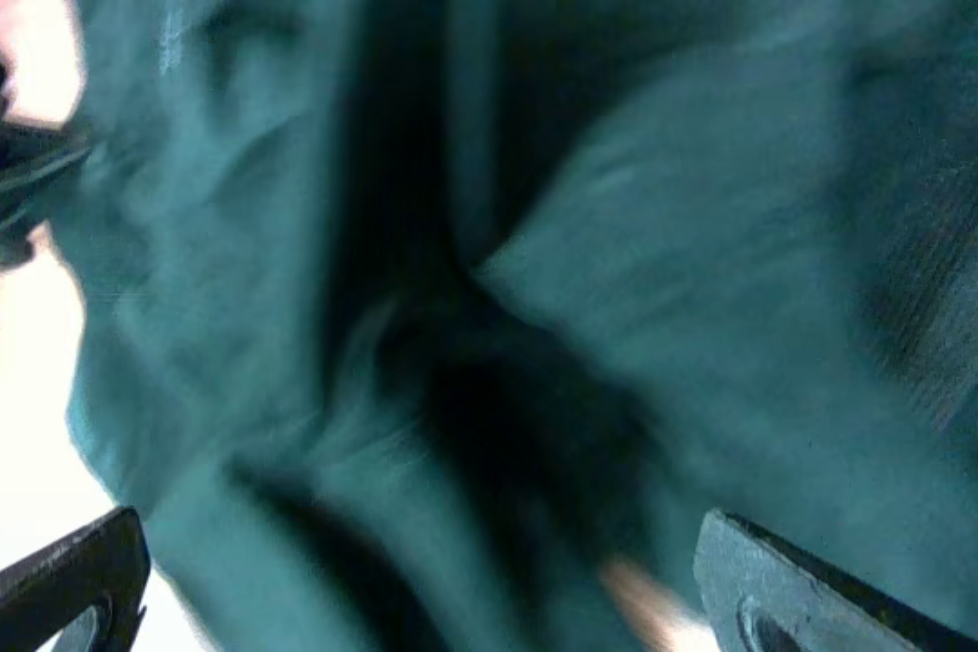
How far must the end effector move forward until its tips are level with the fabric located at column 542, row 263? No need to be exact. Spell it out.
Ninety-six millimetres.
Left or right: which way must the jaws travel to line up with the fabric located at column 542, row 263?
Right.
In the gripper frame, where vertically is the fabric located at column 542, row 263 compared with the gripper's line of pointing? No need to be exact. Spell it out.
Fifteen millimetres up.
